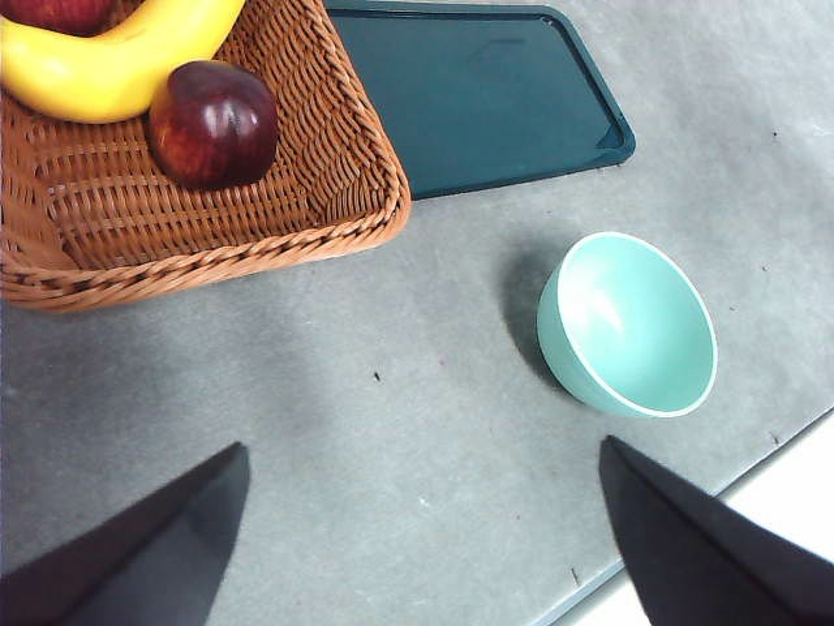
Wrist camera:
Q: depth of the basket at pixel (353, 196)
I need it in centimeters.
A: The basket at pixel (353, 196) sits about 32.6 cm away.
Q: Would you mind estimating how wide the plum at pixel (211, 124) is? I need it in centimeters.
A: About 6.1 cm.
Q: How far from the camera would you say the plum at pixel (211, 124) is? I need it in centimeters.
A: The depth is 27.6 cm.
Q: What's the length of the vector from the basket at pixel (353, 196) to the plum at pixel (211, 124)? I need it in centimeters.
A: Estimated: 8.1 cm.
